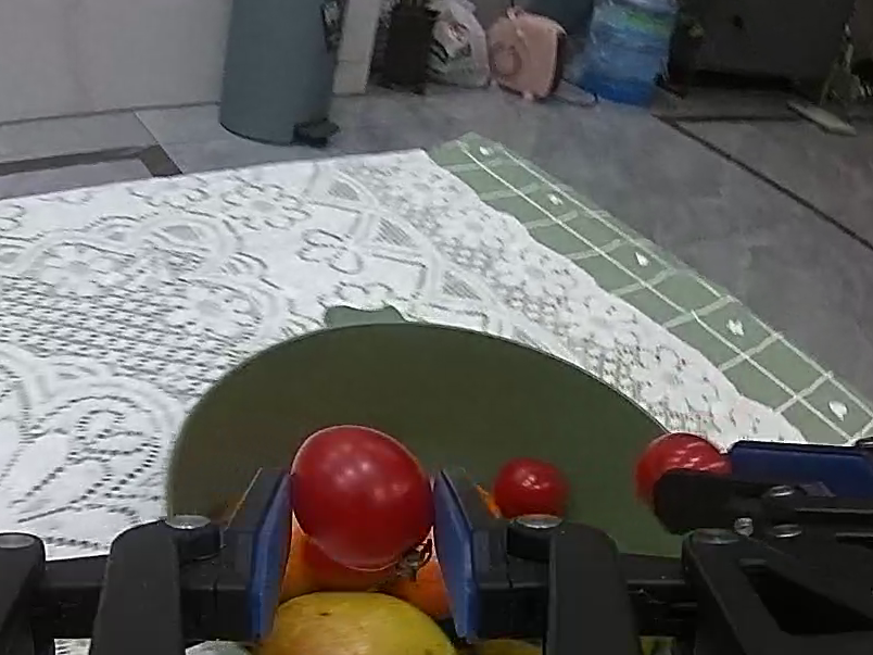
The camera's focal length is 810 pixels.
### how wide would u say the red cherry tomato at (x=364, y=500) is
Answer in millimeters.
24mm

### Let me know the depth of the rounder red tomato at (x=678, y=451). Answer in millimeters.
215mm

